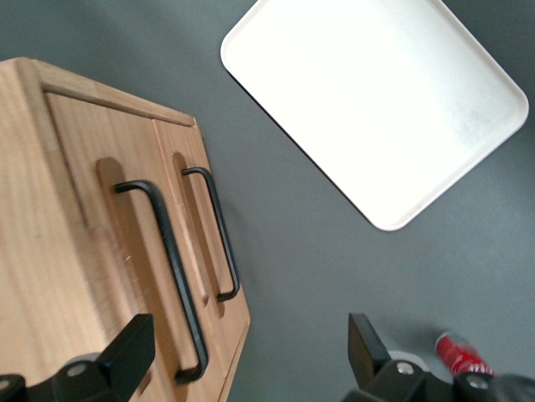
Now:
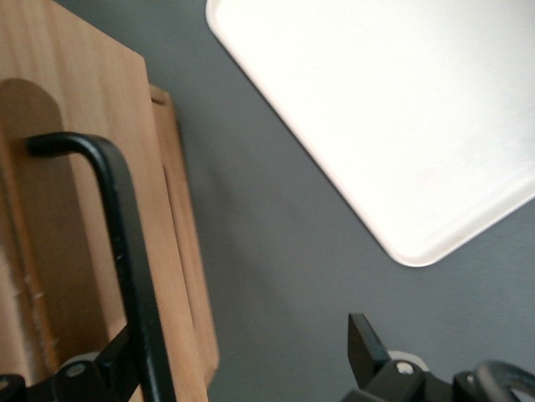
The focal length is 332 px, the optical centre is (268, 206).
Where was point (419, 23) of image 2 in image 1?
[376, 53]
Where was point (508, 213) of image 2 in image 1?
[452, 184]
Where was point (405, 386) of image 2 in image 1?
on the gripper
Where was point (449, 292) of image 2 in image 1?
[417, 246]
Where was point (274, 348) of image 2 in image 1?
[291, 304]
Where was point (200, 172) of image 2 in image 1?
[223, 175]
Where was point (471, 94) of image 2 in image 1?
[418, 102]
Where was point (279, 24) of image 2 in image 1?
[275, 60]
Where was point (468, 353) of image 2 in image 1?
[434, 290]
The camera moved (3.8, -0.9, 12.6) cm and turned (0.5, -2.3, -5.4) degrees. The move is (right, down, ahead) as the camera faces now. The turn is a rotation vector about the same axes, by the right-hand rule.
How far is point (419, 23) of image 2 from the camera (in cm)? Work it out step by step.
In image 1: (376, 53)
Lens distortion: small
Without the rotation = (376, 53) rotated by (-0.5, 2.3, 5.4) degrees = (405, 66)
Shift in y = 66 - 23 = 43 px
Pixels from centre = 66 - 206 = -140 px
Depth = (focal length * move down - pixels from centre * move ahead) / shift = (332 * (-0.9) - (-140) * 12.6) / 43 = (-298.8 - (-1764)) / 43 = 1465.2 / 43 = 34.1 cm
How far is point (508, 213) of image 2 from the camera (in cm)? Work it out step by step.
In image 1: (452, 184)
Lens distortion: small
Without the rotation = (452, 184) rotated by (-0.5, 2.3, 5.4) degrees = (471, 205)
Shift in x = 471 - 508 = -37 px
Pixels from centre = 471 - 268 = 203 px
Depth = (focal length * move right - pixels from centre * move ahead) / shift = (332 * 3.8 - 203 * 12.6) / (-37) = (1261.6 - 2557.8) / (-37) = -1296.2 / (-37) = 35.0 cm
